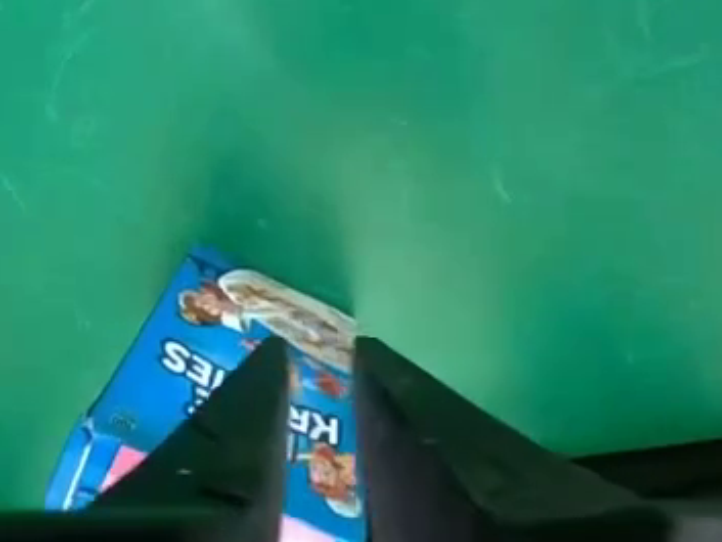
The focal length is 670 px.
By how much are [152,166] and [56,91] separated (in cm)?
4.4

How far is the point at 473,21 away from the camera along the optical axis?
22.7 cm

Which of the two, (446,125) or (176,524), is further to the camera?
(446,125)

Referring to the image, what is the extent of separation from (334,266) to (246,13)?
98 mm

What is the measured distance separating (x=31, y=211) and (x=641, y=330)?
0.241 m

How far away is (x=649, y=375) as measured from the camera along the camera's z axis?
28.0 cm

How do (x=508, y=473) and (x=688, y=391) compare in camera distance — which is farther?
(x=688, y=391)

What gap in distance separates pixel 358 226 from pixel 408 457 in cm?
18.1

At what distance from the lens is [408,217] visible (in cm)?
25.2

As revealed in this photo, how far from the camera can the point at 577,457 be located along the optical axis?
0.294m

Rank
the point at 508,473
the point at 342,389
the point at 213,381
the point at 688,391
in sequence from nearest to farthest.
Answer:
1. the point at 508,473
2. the point at 213,381
3. the point at 342,389
4. the point at 688,391

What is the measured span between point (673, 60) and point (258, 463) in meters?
0.223

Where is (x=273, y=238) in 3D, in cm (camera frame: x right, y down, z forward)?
(-3.4, -1.3, 25.3)

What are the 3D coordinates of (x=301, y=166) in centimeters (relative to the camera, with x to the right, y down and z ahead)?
(-2.2, -3.8, 24.4)

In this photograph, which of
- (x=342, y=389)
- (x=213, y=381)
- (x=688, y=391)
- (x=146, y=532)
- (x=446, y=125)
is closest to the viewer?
(x=146, y=532)

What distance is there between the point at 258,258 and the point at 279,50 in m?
0.078

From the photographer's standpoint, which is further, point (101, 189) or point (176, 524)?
point (101, 189)

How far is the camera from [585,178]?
249 millimetres

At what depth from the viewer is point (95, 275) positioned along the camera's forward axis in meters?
0.257

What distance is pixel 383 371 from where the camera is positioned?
0.299 ft

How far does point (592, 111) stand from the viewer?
0.240 metres

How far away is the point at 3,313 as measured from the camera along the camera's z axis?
0.860 ft

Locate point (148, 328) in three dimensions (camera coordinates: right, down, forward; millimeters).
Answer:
(-61, 16, 186)
